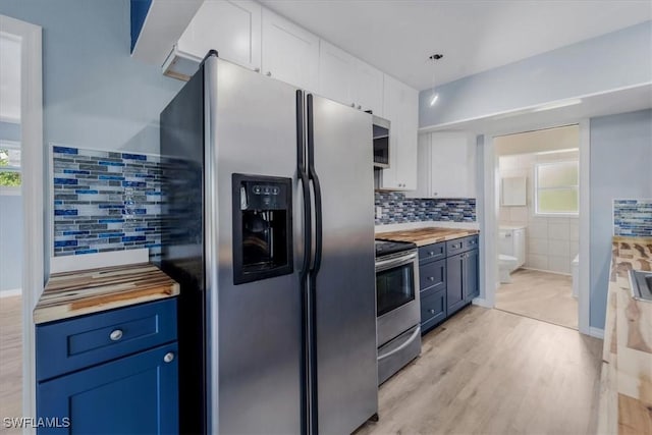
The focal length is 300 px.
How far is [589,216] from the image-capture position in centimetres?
287

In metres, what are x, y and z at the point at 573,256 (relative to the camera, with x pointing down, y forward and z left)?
(0.64, 4.98, -4.07)

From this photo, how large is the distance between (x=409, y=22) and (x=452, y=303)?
2588mm

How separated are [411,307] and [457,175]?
6.25 feet

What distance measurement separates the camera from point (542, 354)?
2.50m

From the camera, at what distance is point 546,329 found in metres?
2.97

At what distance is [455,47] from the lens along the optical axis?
96.8 inches

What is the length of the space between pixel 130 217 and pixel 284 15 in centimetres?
159

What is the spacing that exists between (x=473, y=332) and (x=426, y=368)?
888 millimetres

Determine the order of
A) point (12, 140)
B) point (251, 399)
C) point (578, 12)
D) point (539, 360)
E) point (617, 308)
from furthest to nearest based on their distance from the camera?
point (12, 140) → point (539, 360) → point (578, 12) → point (251, 399) → point (617, 308)

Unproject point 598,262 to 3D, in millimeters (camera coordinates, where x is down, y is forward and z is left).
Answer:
(420, 2834, -2555)

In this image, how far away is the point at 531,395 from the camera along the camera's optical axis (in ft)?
6.46

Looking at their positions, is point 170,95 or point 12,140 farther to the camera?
point 12,140

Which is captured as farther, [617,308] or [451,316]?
[451,316]

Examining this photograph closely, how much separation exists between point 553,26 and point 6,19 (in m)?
3.26

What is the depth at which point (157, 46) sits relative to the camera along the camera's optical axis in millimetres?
1580

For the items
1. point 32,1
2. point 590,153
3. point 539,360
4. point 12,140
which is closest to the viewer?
point 32,1

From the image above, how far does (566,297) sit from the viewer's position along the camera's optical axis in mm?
3879

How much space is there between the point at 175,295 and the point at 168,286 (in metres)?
0.05

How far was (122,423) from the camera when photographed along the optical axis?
1.13 m

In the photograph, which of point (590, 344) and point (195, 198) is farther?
point (590, 344)

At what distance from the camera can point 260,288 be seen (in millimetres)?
1238

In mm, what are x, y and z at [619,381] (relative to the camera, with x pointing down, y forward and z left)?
(326, 601, -584)
